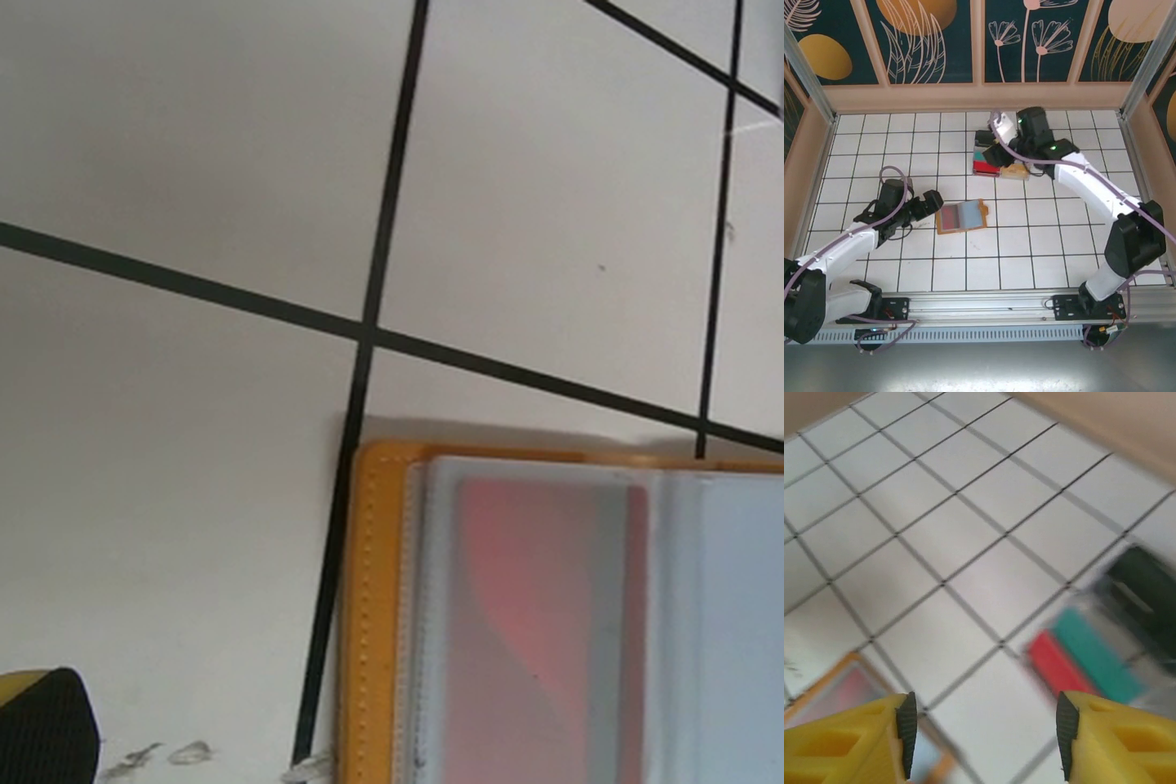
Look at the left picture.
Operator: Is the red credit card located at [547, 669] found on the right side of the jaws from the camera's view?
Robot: yes
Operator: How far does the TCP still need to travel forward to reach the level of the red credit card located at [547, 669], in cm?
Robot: 6.7
